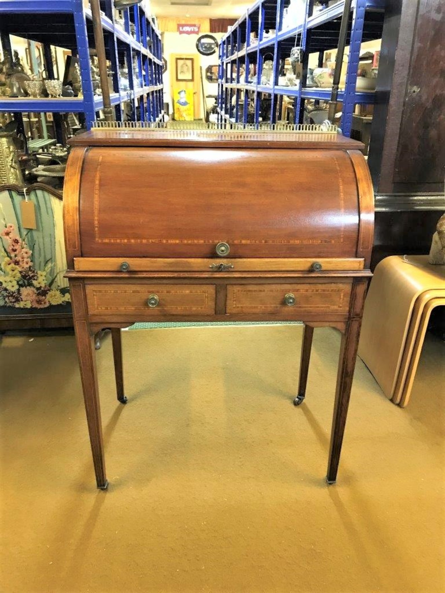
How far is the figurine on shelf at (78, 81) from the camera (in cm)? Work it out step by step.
Opposite edges: (76, 61), (78, 96)
Physical span ≈ 22.7 cm
Apparent span = √((78 - 76)² + (96 - 61)²) = 35 px
Focal length ≈ 440 px
Distance from the camera = focal length · physical span / apparent span = 440 · 22.7 / 35 = 285.4 cm
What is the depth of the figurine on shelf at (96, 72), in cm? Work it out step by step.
Opposite edges: (93, 55), (97, 94)
Physical span ≈ 28.3 cm
Apparent span = √((97 - 93)² + (94 - 55)²) = 39 px
Distance from the camera = focal length · physical span / apparent span = 440 · 28.3 / 39 = 319.3 cm
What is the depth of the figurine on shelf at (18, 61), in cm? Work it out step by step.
Opposite edges: (14, 49), (22, 72)
Physical span ≈ 15.3 cm
Apparent span = √((22 - 14)² + (72 - 49)²) = 24 px
Distance from the camera = focal length · physical span / apparent span = 440 · 15.3 / 24 = 280.5 cm
